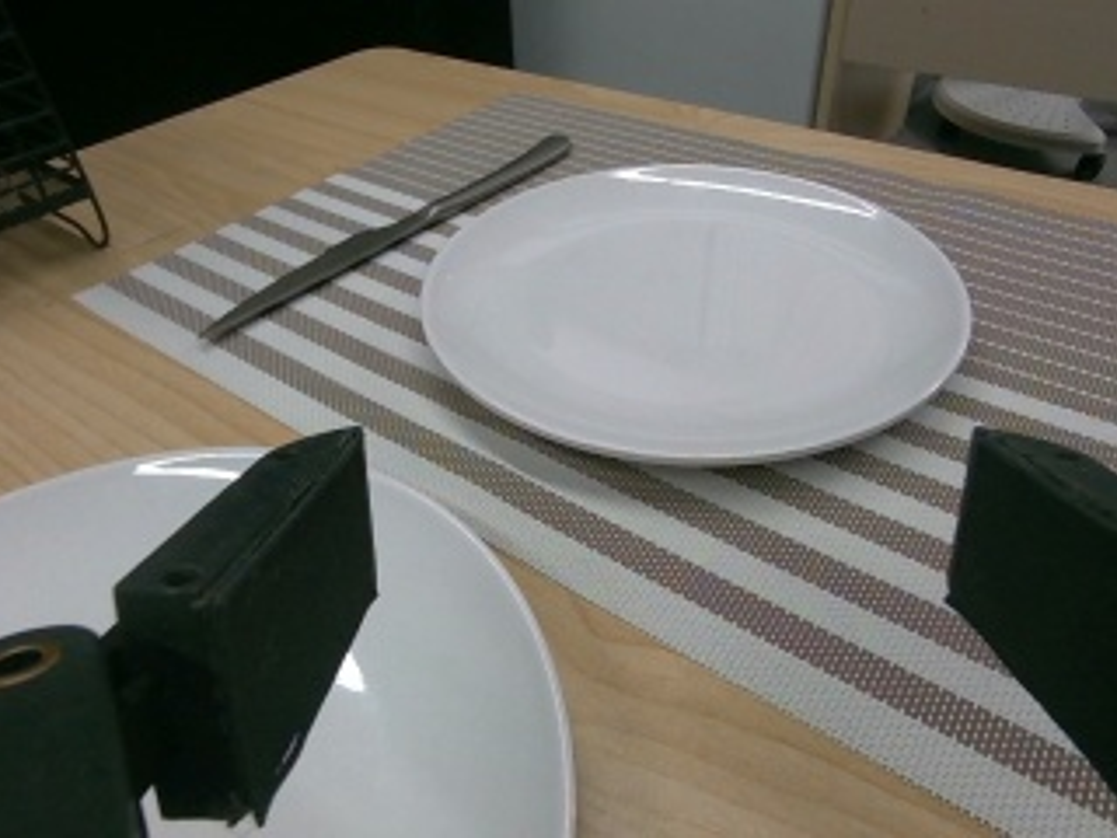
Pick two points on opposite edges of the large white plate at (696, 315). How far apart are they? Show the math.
True span ~ 19.3 cm
Edges: (424, 314), (968, 314)
Apparent span = 968 - 424 = 544 px
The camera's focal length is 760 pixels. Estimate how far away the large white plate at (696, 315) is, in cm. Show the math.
Distance from the camera = focal length * true span / apparent span = 760 * 19.3 / 544 = 27.0 cm
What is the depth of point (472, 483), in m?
0.236
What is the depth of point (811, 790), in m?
0.163
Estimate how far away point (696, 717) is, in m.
0.177
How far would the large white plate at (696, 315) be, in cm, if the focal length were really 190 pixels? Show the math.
Distance from the camera = focal length * true span / apparent span = 190 * 19.3 / 544 = 6.7 cm
